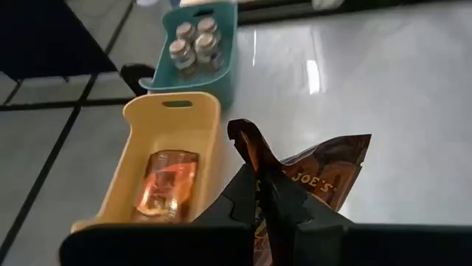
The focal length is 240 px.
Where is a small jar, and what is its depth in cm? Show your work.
Pixel: (182, 54)
Endpoints: (174, 62), (194, 52)
Size in the image = √((194 − 174)² + (62 − 52)²) = 22 px
True size ≈ 4.0 cm
Depth = focal length × true size / size in the image = 240 × 4.0 / 22 = 43.6 cm
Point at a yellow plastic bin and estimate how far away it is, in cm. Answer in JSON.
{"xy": [172, 125], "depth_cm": 37.0}
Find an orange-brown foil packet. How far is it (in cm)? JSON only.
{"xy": [161, 205], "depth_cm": 29.5}
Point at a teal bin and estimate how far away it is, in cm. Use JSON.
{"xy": [212, 82], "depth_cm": 32.5}
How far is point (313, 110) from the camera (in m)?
0.36
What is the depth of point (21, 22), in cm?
154.2
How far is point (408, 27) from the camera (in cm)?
40.4
